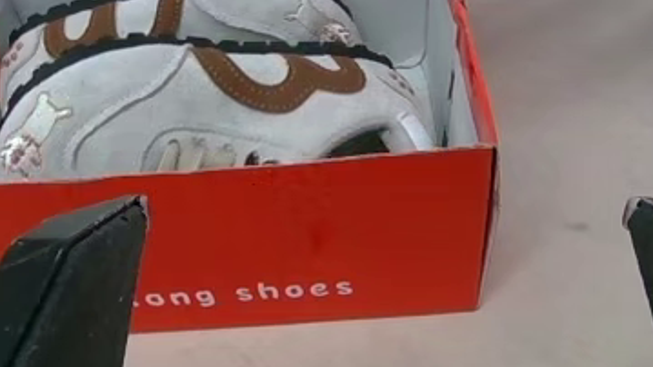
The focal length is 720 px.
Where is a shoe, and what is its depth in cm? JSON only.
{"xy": [131, 95], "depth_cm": 24.3}
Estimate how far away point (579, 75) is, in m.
0.344
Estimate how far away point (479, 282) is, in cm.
24.9
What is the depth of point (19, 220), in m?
0.226
